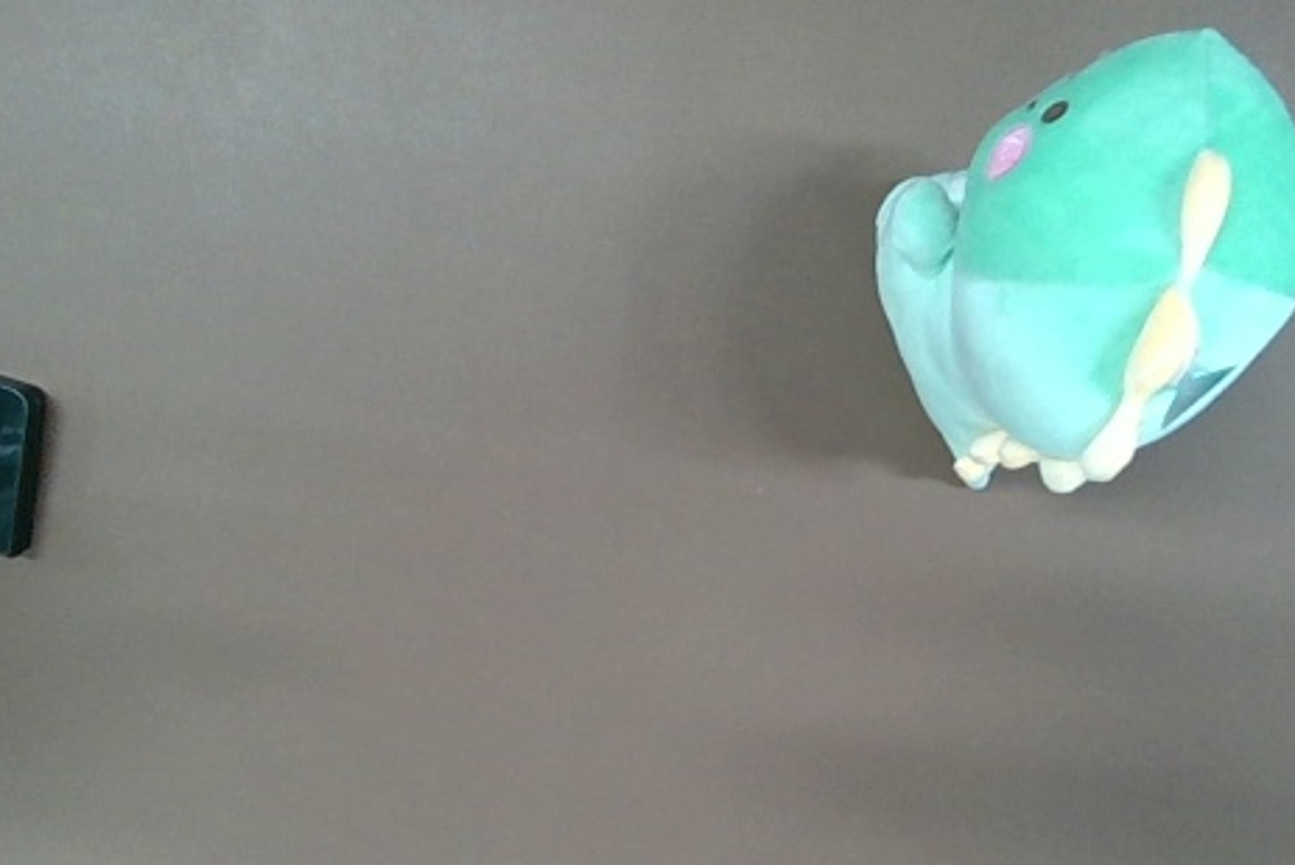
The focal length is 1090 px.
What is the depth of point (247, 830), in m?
0.57
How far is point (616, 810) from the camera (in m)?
0.55
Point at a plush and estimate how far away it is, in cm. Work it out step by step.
Location: (1083, 284)
Edge pixels: (1008, 116), (1200, 409)
Apparent size = sqrt((1200 - 1008)^2 + (409 - 116)^2) = 350 px
True size: about 10.8 cm
Distance = focal length * true size / apparent size = 1090 * 10.8 / 350 = 33.6 cm
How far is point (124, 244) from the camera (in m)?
0.49
